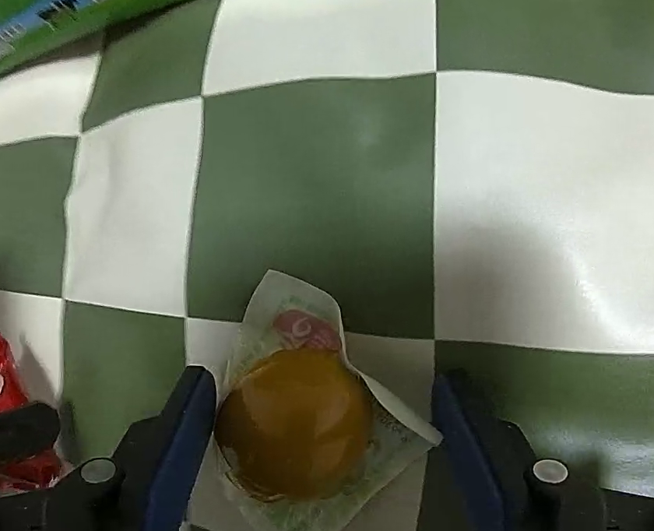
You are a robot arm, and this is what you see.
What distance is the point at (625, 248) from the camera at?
12.3 centimeters.
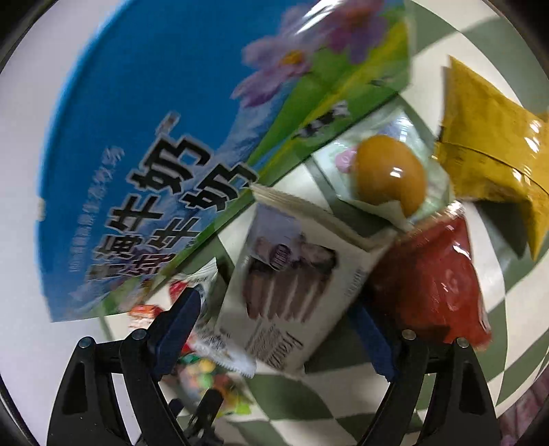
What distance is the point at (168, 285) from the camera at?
19.1 centimeters.
